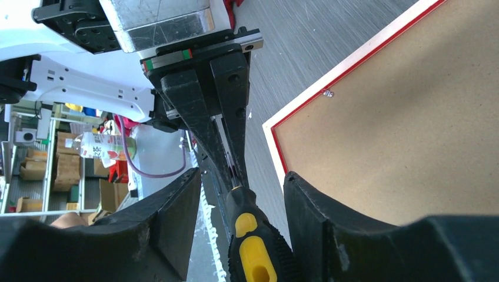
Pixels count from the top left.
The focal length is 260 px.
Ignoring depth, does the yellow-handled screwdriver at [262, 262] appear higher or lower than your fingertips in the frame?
lower
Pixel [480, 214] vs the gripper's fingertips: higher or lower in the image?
lower
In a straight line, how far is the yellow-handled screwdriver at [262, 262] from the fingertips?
6.0 centimetres
